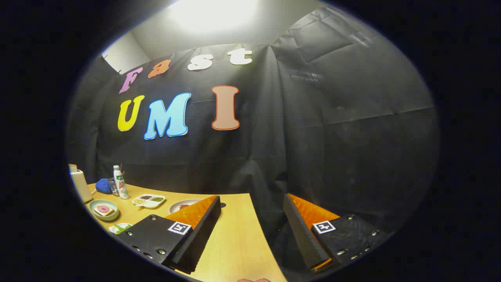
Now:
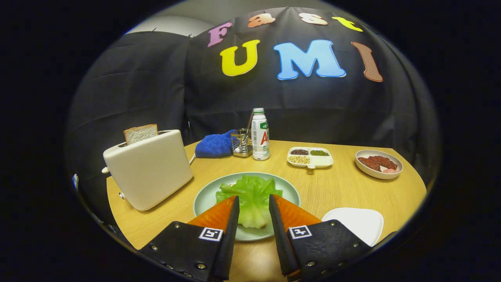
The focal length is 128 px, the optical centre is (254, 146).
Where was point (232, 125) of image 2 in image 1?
hidden
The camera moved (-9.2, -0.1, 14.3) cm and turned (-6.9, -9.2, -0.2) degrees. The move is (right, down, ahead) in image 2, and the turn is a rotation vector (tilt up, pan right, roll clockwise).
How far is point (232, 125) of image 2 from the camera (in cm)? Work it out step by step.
Match in image 1: hidden, so can't triangulate
Estimated depth ~ 85.7 cm
